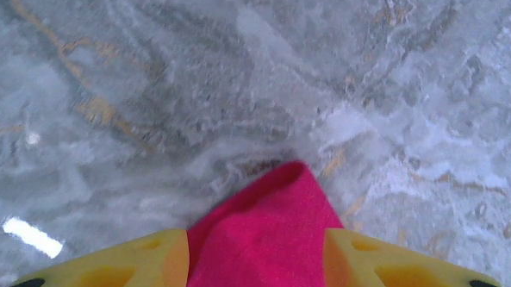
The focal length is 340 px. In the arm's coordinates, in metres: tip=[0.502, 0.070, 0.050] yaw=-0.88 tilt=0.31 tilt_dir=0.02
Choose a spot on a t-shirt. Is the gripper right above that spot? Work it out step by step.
T-shirt: pixel (269, 205)
Spot straight below the gripper: (241, 206)
Offset right in the image ≈ 0.009 m
Offset up in the image ≈ 0.000 m
Image right, in the arm's axes = (cos(yaw), sin(yaw)) = (cos(-0.88), sin(-0.88)) = (0.637, -0.771)
Image up, in the arm's axes = (-sin(yaw), cos(yaw)) = (0.771, 0.637)
Move = offset right · image right + offset up · image up = 0.009 · (0.637, -0.771) + 0.000 · (0.771, 0.637) = (0.006, -0.007) m
Target = tip + move = (0.502, 0.070) + (0.006, -0.007) = (0.508, 0.063) m
Length of the move = √(0.006² + (-0.007)²) = 0.009 m
Lined up (within 0.02 m)? 0.009 < 0.02, so yes
